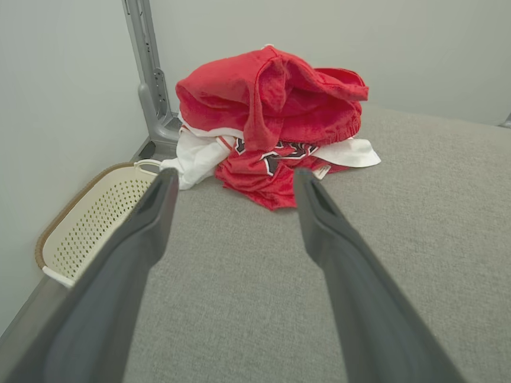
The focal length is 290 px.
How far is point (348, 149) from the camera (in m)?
0.344
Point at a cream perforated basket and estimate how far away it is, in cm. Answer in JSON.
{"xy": [77, 233], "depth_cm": 61.7}
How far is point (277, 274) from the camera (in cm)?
27.2
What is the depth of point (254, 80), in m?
0.254
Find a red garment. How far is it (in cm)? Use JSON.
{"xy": [256, 92], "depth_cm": 25.9}
